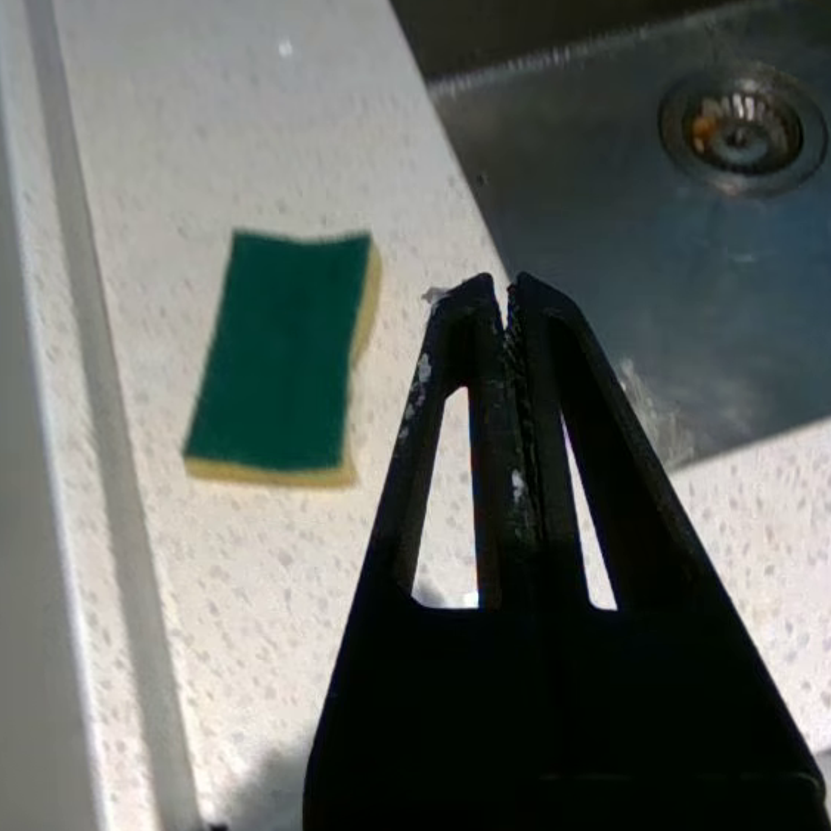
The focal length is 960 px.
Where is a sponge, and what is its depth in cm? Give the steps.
Position in the image: (266, 439)
Edges: (211, 346), (350, 363)
Size in the image = √((350 - 211)² + (363 - 346)²) = 140 px
Actual size ≈ 5.4 cm
Depth = focal length · actual size / size in the image = 960 · 5.4 / 140 = 37.0 cm
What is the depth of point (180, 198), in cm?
40.0
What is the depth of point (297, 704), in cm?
30.8
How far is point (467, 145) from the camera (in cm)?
70.4
